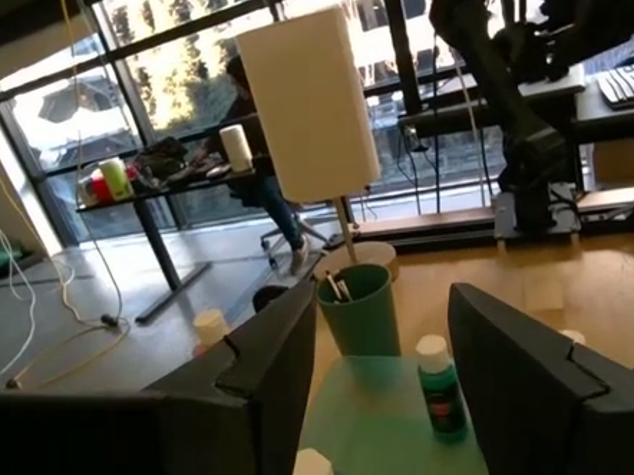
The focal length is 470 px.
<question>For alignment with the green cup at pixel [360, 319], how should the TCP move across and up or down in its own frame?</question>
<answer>It's 11mm to the right and 201mm down.</answer>
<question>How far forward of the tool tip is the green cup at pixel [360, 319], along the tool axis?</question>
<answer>316mm along the approach axis.</answer>
